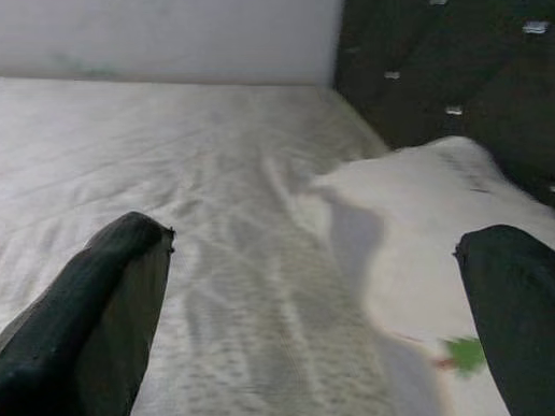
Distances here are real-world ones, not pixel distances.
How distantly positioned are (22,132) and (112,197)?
1.144ft

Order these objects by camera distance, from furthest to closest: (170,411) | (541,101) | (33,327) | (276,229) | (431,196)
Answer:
(276,229) > (541,101) > (431,196) > (170,411) > (33,327)

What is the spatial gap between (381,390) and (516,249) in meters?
0.471

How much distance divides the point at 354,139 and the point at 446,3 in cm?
35.9

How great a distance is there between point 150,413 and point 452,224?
1.290ft

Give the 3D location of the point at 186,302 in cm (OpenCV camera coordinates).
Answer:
(-12.1, 12.6, 58.7)

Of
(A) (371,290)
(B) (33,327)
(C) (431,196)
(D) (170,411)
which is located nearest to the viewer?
(B) (33,327)

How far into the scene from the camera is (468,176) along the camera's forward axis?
0.608 metres

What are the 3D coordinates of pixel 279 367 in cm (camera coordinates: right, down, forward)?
(0.2, 18.8, 51.5)

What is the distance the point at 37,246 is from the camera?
655 mm

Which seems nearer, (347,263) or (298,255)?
(347,263)

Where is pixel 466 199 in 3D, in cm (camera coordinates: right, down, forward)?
(23.7, -1.0, 55.3)

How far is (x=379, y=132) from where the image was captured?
3.594 feet

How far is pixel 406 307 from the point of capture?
466 millimetres

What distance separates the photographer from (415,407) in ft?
1.369

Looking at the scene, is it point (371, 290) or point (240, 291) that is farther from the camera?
point (240, 291)

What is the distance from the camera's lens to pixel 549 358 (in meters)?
0.072

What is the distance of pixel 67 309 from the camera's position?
64 mm

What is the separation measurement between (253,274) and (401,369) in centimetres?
27.0

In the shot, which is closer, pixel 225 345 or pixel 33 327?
pixel 33 327

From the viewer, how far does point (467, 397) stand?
0.381 metres

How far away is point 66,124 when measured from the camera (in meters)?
1.025

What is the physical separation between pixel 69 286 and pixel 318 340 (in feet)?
1.704
